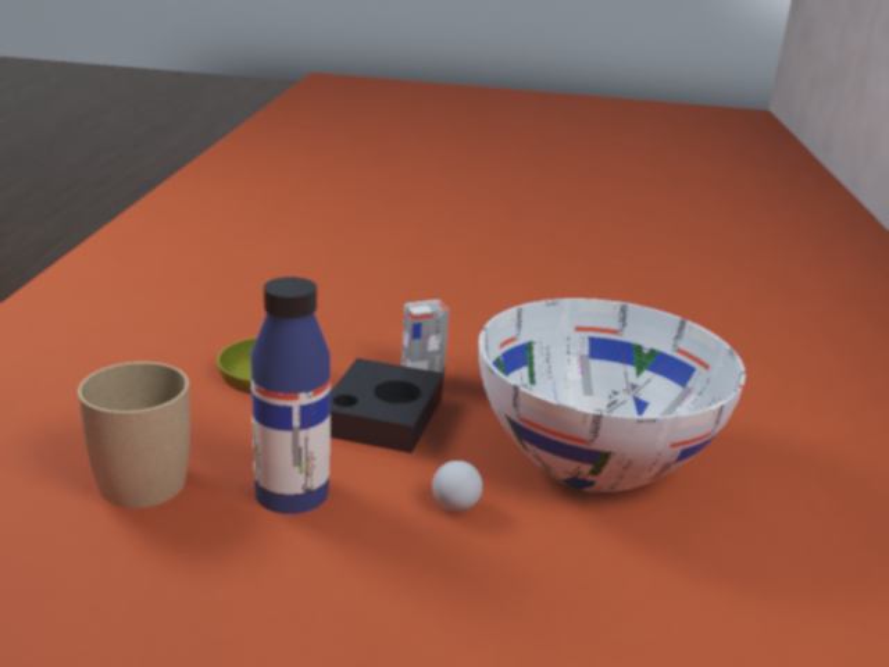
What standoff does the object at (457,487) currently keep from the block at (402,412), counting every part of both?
About 2.0 inches.
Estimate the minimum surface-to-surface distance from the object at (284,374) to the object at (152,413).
About 1.5 inches.
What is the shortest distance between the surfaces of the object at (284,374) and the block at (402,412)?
About 1.8 inches.
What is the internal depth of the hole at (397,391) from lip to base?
About 0.5 inches.
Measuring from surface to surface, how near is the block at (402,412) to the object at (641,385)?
About 2.0 inches.
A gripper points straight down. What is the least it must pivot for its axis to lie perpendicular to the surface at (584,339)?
About 69 deg.
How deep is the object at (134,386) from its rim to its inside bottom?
About 2.5 inches.
